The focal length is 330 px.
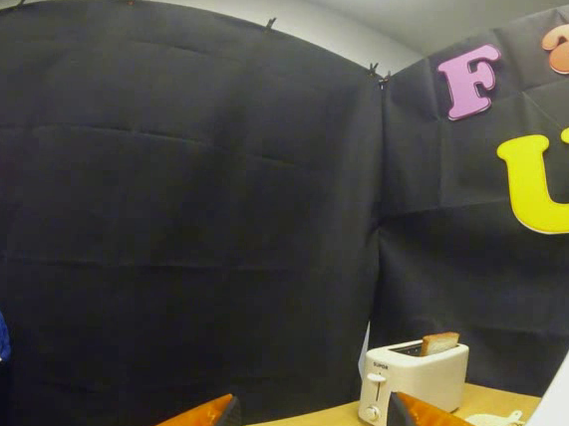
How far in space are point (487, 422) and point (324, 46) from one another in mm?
2253

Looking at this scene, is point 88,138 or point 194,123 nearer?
point 88,138

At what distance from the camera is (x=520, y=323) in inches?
22.33

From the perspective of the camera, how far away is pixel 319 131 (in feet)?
3.589

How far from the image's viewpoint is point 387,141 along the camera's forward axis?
1179 millimetres

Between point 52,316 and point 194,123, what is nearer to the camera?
point 52,316

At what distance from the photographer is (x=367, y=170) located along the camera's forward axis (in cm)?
110.0

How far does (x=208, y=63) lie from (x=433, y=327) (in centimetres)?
116.1

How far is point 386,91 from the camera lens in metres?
1.298

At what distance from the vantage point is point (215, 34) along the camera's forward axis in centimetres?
100.1

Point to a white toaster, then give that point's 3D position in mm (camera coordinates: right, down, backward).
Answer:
(413, 380), at (197, 292, -411)

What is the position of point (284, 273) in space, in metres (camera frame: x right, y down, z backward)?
(-0.001, 0.195, -0.912)

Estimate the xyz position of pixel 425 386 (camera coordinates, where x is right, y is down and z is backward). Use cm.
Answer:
(22.5, 31.5, -41.8)

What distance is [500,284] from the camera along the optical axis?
650 millimetres

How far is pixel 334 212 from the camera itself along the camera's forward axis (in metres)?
1.024

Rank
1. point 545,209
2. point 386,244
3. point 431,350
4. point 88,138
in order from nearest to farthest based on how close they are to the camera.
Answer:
point 431,350 < point 545,209 < point 88,138 < point 386,244

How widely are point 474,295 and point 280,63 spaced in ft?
3.565

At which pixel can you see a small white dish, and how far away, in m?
[498, 423], 0.374 m

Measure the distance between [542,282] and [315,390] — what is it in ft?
2.419
